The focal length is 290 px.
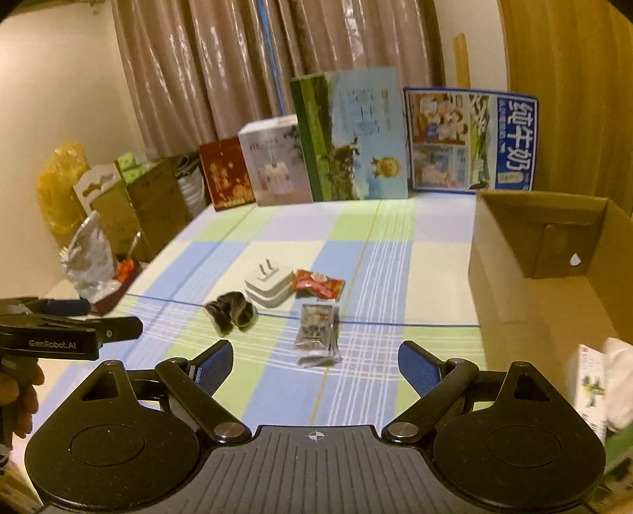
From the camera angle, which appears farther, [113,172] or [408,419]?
[113,172]

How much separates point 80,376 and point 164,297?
0.205 meters

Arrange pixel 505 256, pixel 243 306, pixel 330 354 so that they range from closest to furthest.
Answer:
pixel 505 256
pixel 330 354
pixel 243 306

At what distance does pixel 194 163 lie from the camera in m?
1.442

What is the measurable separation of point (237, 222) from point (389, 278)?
0.375 metres

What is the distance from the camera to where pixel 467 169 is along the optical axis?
52.5 centimetres

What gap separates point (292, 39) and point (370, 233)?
1229mm

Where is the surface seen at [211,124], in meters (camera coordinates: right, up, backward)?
(-0.581, 0.831, -1.449)

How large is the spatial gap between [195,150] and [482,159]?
158.1 centimetres

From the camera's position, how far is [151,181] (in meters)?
1.138

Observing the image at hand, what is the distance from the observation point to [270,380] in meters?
0.305

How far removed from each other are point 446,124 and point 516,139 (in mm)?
150

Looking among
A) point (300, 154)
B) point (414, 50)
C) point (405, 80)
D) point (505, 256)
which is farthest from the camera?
point (405, 80)

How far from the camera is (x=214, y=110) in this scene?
1390mm

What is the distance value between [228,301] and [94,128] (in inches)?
70.73

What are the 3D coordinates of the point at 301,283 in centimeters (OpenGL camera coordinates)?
(-1.8, -1.4, -39.6)

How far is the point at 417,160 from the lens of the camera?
0.555m

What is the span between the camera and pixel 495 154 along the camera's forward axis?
1.576ft

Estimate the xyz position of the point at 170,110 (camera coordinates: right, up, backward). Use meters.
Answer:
(-0.885, 0.999, -1.474)

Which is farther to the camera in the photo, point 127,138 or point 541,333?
point 127,138

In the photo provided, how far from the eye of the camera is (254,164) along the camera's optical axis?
599mm

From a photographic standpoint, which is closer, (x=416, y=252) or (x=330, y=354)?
(x=330, y=354)

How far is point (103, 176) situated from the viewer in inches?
47.85
